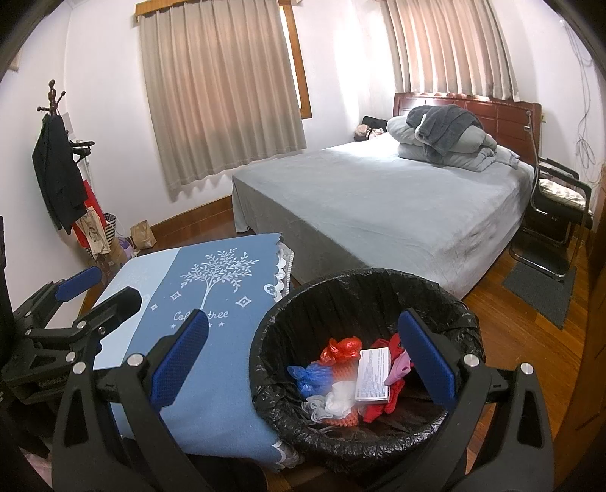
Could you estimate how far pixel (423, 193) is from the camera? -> 85 centimeters
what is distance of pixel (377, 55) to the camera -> 209 centimeters
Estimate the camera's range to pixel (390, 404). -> 30 centimeters
